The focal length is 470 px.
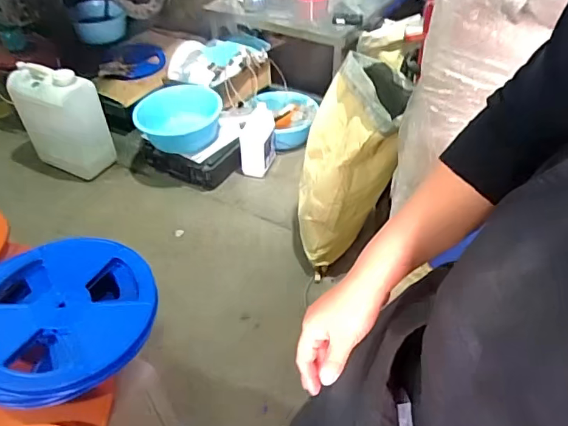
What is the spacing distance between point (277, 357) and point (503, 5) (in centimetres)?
105.7

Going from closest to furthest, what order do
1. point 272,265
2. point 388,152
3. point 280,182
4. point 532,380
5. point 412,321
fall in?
point 532,380 → point 412,321 → point 388,152 → point 272,265 → point 280,182

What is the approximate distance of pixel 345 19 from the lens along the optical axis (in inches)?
78.78

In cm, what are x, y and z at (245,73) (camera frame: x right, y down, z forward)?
(-16.9, -59.6, 208.8)

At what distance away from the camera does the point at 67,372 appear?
0.725 m

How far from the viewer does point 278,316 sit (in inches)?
59.90

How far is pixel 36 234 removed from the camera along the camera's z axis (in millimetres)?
1748

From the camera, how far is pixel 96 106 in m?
1.929

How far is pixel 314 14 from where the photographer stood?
2331 millimetres

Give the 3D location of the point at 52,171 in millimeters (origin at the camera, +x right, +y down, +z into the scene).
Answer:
(-991, -172, 2004)

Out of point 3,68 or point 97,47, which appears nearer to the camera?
point 3,68

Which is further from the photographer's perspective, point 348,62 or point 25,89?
point 25,89

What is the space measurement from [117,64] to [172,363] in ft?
4.813

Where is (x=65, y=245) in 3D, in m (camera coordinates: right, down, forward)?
(-0.430, 0.065, 0.909)

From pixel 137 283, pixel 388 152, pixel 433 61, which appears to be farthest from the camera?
pixel 388 152

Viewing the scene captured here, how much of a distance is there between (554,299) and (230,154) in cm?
176.2

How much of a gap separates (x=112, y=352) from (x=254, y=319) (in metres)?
0.789

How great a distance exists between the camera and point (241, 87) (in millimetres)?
2089

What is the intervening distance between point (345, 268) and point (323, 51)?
1153 millimetres

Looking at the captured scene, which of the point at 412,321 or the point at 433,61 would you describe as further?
the point at 433,61

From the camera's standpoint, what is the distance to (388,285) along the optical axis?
44.5 cm

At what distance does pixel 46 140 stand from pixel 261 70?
96.6 cm

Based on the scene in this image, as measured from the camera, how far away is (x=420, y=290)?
0.480 meters
